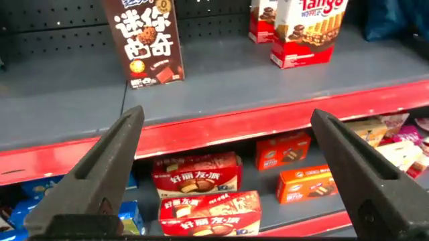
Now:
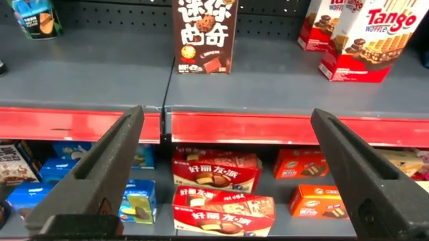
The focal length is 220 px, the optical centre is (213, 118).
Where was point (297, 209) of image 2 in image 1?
[283, 197]
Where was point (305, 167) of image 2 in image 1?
[284, 154]
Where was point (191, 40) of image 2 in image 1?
[137, 54]
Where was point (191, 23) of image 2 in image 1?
[132, 38]
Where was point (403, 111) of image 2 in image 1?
[349, 85]
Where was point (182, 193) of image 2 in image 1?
[167, 206]
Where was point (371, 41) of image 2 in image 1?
[310, 26]
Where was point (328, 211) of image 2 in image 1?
[312, 192]
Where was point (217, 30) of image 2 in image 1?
[161, 40]
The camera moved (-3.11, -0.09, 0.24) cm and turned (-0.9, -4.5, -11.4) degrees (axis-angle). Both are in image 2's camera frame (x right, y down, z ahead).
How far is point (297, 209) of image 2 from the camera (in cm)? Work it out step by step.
Same point in image 1: (283, 197)
Lens distortion: small
Without the rotation = (283, 197) rotated by (0.9, 4.5, 11.4) degrees = (285, 209)
Disparity in x = 285 - 297 = -12 px
Pixels from centre = 285 - 213 = 72 px
Depth = (focal length * move right - pixels from centre * move ahead) / disparity = (220 * (-3.11) - 72 * 0.24) / (-12) = (-684.2 - 17.28) / (-12) = -701.48 / (-12) = 58.5 cm
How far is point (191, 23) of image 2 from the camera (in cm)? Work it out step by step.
Same point in image 1: (132, 38)
Lens distortion: small
Without the rotation = (132, 38) rotated by (0.9, 4.5, 11.4) degrees = (168, 23)
Disparity in x = 168 - 191 = -23 px
Pixels from centre = 168 - 213 = -45 px
Depth = (focal length * move right - pixels from centre * move ahead) / disparity = (220 * (-3.11) - (-45) * 0.24) / (-23) = (-684.2 - (-10.8)) / (-23) = -673.4 / (-23) = 29.3 cm
